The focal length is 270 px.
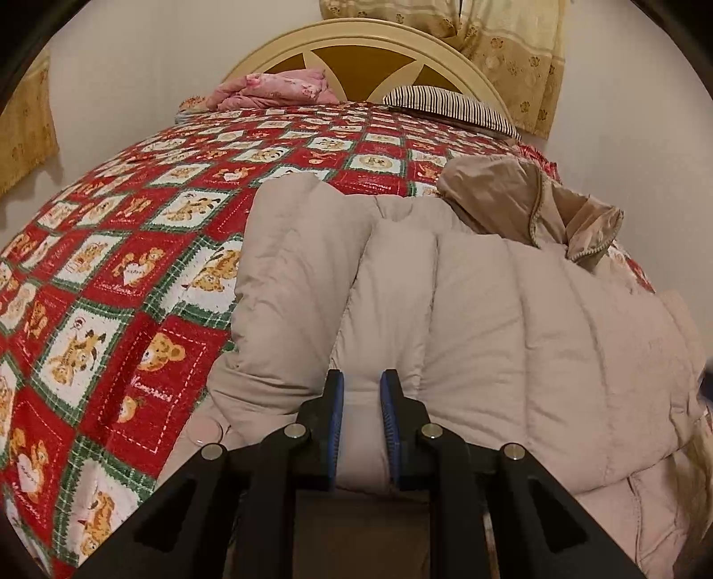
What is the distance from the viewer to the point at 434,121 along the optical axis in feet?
2.978

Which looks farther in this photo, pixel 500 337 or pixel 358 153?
pixel 358 153

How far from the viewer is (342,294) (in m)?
0.131

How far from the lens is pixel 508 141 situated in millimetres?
905

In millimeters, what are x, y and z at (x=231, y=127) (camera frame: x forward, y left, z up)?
(546, 332, 460)

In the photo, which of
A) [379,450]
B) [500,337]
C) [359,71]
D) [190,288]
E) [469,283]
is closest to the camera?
[379,450]

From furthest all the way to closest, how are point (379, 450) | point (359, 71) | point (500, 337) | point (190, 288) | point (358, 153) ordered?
1. point (359, 71)
2. point (358, 153)
3. point (190, 288)
4. point (500, 337)
5. point (379, 450)

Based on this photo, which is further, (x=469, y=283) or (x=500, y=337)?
(x=469, y=283)

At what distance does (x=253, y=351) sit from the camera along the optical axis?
10.2 cm

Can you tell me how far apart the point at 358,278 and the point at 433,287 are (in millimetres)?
38

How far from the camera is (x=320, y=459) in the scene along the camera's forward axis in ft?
0.214

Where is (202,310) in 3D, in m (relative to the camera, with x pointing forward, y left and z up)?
(0.150, 0.097, -0.005)

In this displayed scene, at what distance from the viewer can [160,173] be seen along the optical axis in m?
0.304

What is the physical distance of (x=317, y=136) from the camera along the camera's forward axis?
456 mm

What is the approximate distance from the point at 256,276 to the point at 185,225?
0.524 feet

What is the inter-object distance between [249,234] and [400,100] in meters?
1.108

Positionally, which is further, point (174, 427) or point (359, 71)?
point (359, 71)

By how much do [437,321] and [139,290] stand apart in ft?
0.657

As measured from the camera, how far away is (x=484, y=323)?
11.7 cm

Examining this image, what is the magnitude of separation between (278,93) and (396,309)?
1118 millimetres

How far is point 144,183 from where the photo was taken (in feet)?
0.930

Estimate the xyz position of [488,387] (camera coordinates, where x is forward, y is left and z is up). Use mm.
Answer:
(100, -54, -35)

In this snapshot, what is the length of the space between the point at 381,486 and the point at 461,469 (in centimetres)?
3.8
